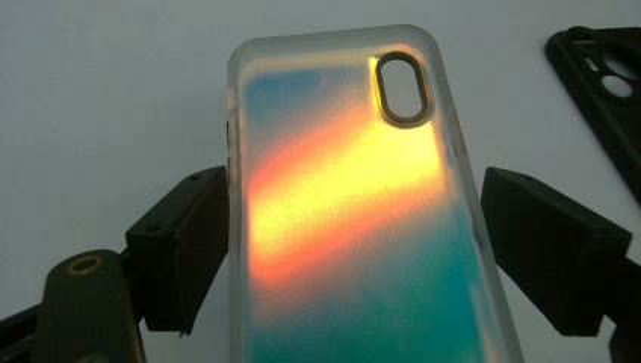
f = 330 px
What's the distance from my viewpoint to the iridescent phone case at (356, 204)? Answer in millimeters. 85 millimeters.
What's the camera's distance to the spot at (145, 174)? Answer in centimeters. 15.6 centimeters.
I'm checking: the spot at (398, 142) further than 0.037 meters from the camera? Yes.
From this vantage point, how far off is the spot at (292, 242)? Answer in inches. 3.3 inches.
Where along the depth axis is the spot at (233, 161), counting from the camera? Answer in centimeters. 9.0 centimeters.
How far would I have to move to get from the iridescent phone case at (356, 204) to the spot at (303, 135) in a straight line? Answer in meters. 0.025 meters.
